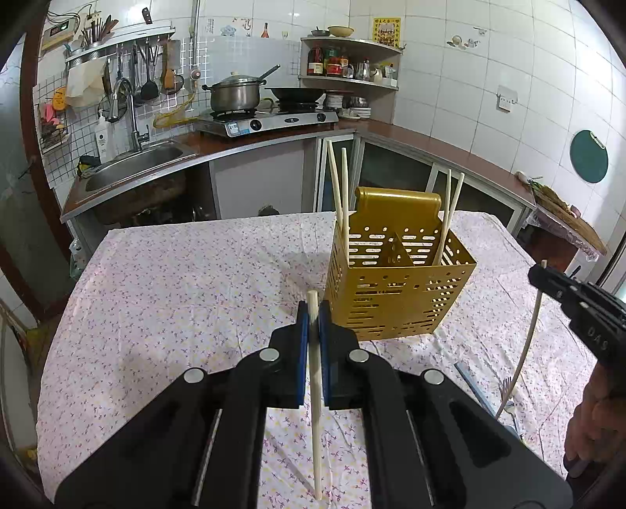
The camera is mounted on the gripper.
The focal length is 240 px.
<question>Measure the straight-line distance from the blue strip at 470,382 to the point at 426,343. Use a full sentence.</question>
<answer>From the blue strip at 470,382 to the point at 426,343 it is 8.9 centimeters.</answer>
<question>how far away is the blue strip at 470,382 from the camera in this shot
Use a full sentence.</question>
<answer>From where the picture was taken, the blue strip at 470,382 is about 23.5 centimeters away.</answer>
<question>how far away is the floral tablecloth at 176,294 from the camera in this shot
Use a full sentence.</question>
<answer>Measured from the camera, the floral tablecloth at 176,294 is 31.7 centimeters away.</answer>
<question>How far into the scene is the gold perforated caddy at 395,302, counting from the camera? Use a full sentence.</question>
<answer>As far as I can tell, the gold perforated caddy at 395,302 is 24.4 centimeters from the camera.</answer>
